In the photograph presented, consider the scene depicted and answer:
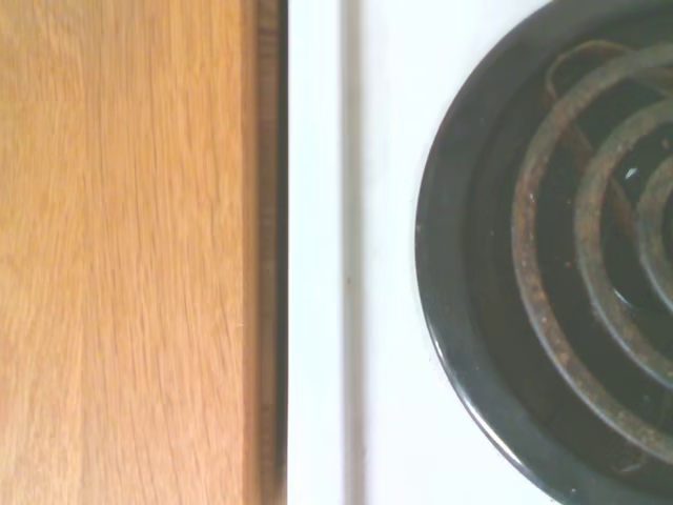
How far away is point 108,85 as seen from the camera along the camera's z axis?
7.82 inches

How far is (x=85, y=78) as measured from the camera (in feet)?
0.653

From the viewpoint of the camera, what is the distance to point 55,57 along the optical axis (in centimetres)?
20.0

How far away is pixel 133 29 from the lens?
0.651 ft

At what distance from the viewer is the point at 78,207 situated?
19.8 centimetres
